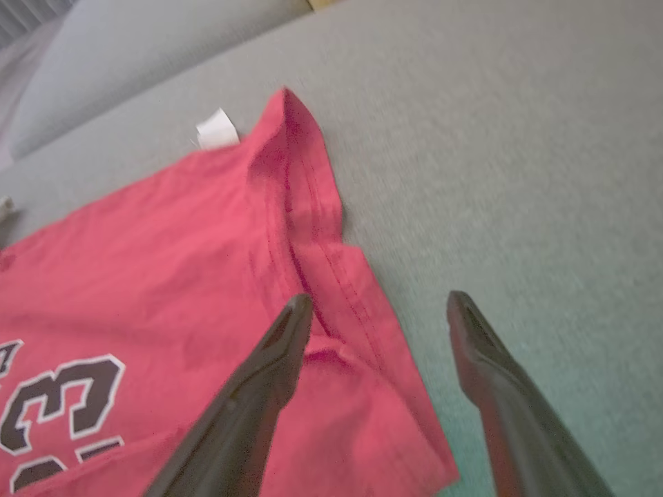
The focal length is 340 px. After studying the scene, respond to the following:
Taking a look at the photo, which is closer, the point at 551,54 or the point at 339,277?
the point at 339,277

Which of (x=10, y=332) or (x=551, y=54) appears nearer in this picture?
(x=551, y=54)

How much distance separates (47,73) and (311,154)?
68.2 centimetres

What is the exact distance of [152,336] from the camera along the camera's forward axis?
0.198 metres

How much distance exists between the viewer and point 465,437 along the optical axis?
12.8 centimetres

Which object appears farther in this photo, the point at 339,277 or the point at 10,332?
the point at 10,332

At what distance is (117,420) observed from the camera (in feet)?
0.597

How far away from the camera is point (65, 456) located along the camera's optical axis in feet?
0.602

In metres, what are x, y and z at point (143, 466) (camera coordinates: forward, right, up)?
(0.167, -0.092, -0.107)

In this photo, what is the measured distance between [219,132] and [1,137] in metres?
2.155

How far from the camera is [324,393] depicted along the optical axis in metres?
0.140

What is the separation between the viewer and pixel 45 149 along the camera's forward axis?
411mm

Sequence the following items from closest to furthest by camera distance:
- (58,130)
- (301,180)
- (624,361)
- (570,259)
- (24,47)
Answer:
(624,361) → (570,259) → (301,180) → (58,130) → (24,47)

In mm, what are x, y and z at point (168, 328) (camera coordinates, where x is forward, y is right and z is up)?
(197, -89, -45)

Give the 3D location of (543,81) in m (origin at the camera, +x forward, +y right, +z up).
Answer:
(0.201, 0.130, 0.104)

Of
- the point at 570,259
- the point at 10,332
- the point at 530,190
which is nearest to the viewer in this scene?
the point at 570,259

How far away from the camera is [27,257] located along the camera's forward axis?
271 millimetres

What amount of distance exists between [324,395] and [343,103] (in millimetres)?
196

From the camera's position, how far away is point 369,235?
0.184m

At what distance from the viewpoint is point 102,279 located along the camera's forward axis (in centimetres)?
22.9

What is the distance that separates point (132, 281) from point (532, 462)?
226 millimetres

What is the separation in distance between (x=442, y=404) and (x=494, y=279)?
6.2 centimetres
